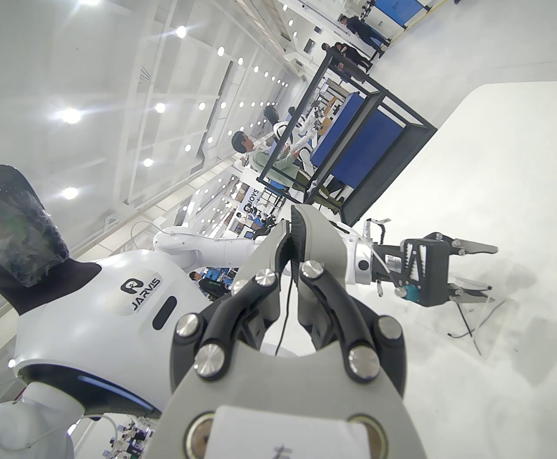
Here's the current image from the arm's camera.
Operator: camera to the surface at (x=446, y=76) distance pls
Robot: 2091 millimeters
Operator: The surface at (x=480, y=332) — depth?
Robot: 270 millimeters
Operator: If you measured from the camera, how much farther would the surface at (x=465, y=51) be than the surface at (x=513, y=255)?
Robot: 1705 millimeters
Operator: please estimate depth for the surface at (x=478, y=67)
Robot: 1685 millimeters
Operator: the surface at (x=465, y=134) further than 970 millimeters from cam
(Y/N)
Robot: N
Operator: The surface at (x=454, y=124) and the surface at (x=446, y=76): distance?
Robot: 2338 millimeters
